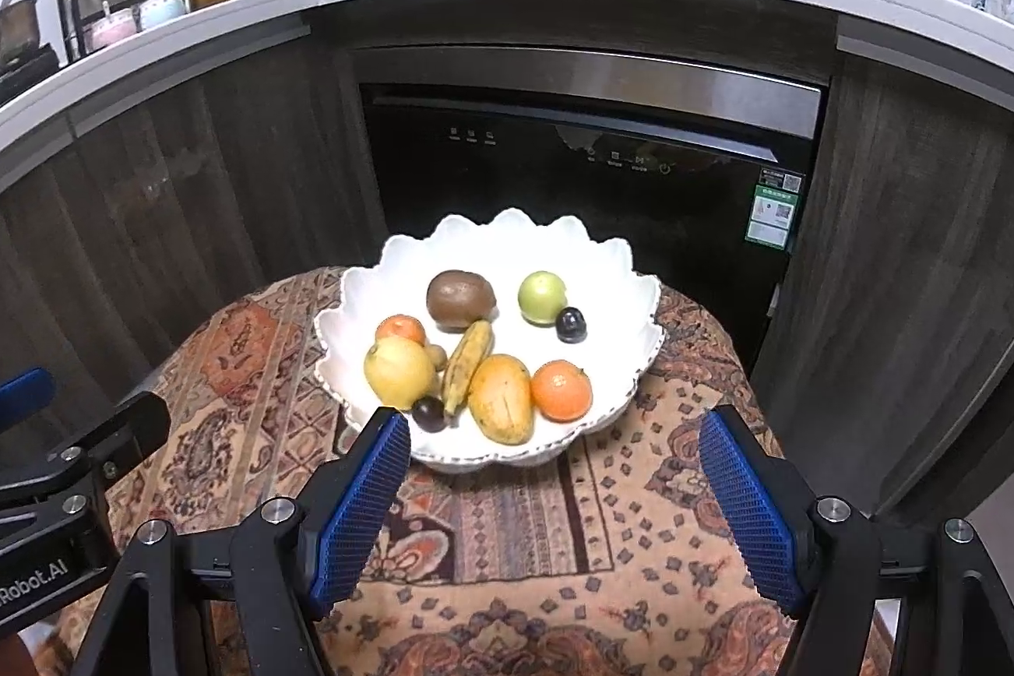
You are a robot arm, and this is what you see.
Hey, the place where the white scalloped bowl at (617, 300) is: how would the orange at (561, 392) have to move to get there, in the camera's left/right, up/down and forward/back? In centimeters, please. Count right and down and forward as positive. 5.1, -6.4, 8.0
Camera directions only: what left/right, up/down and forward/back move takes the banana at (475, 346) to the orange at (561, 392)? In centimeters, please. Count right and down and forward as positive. 7.0, 2.7, -4.9
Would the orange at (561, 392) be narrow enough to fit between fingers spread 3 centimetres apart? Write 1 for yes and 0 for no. 0
